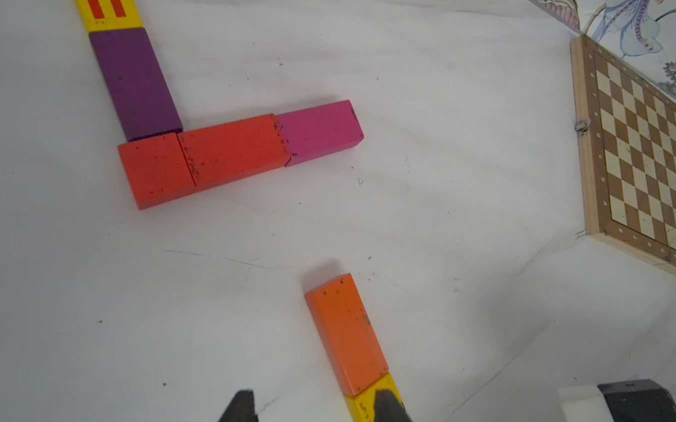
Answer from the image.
Q: I want to know how far the point at 166,285 is from the camera. Don't use digits.
A: seventeen centimetres
Q: What's the camera's distance to the point at 554,198? Don't use digits.
A: thirty-five centimetres
Q: Let me check the distance from the point at 465,63 to the point at 554,198. Don't use digits.
A: fifteen centimetres
Q: distance camera the point at 336,370
Don't use digits.
A: twenty centimetres
